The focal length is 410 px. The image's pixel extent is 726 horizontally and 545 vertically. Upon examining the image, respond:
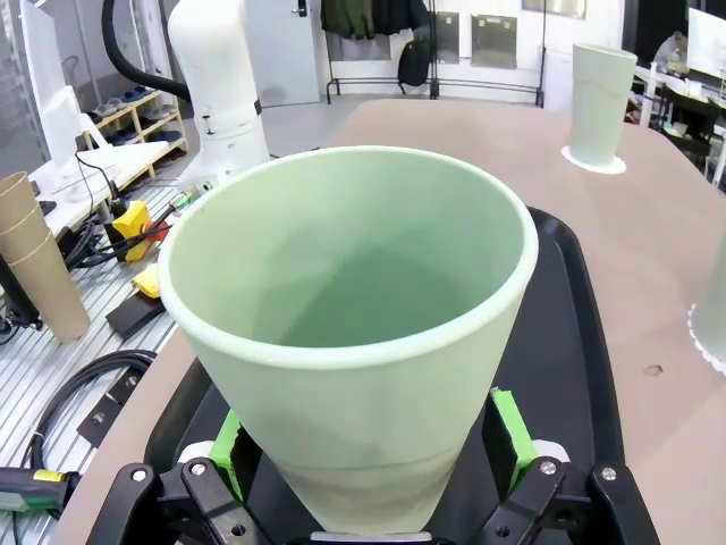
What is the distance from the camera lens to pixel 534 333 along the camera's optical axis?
0.880 ft

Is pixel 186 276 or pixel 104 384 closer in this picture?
pixel 186 276

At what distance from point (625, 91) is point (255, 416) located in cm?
53.6

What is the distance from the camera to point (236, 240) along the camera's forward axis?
0.347 ft

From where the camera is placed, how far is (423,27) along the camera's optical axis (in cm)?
313.7

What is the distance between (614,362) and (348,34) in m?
3.759

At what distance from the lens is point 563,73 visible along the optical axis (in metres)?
3.060

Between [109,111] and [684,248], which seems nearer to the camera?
[684,248]

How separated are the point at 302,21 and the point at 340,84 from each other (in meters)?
0.784

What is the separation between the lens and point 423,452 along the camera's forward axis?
0.089m

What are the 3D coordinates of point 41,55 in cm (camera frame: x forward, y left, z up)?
(56.8, 67.7, 48.3)

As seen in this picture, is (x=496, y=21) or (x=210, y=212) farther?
(x=496, y=21)

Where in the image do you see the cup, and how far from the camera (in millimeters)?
(353,329), 145 millimeters

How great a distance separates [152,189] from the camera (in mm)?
846

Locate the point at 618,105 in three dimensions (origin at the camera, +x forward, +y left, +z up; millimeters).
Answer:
(409, -316, 224)

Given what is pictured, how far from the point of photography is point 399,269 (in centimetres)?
12.9

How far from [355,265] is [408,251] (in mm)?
18

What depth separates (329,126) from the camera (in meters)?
3.148
